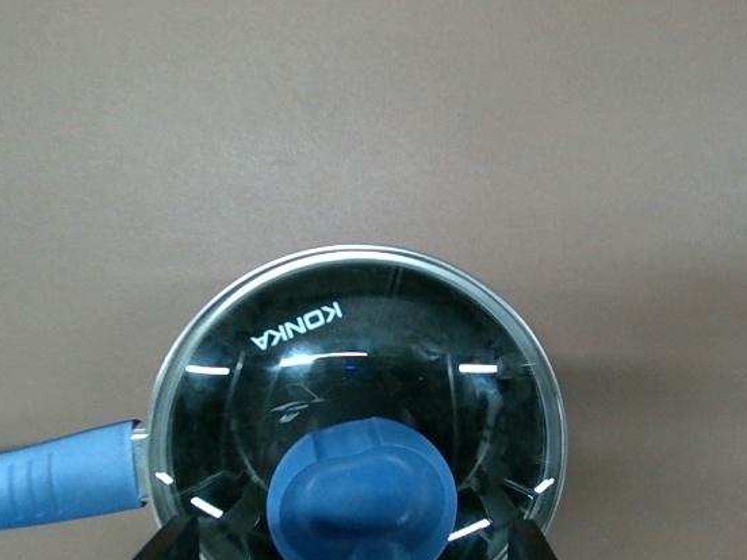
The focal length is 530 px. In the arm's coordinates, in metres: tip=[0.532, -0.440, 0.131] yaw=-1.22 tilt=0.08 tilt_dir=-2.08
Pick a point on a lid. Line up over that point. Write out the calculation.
Lid: pixel (371, 493)
Where the gripper would land: (355, 520)
Error right in the picture ≈ 0.005 m
Error up in the picture ≈ 0.010 m
Picture right, in the arm's axes = (cos(yaw), sin(yaw)) = (cos(-1.22), sin(-1.22)) = (0.344, -0.939)
Picture up, in the arm's axes = (-sin(yaw), cos(yaw)) = (0.939, 0.344)
Move = error right · picture right + error up · picture up = 0.005 · (0.344, -0.939) + 0.010 · (0.939, 0.344) = (0.011, -0.001) m
Goal = tip + move = (0.532, -0.440) + (0.011, -0.001) = (0.543, -0.441) m
Distance to move = √(0.011² + (-0.001)²) = 0.011 m
Lined up already (within 0.02 m)? 0.011 < 0.02, so yes
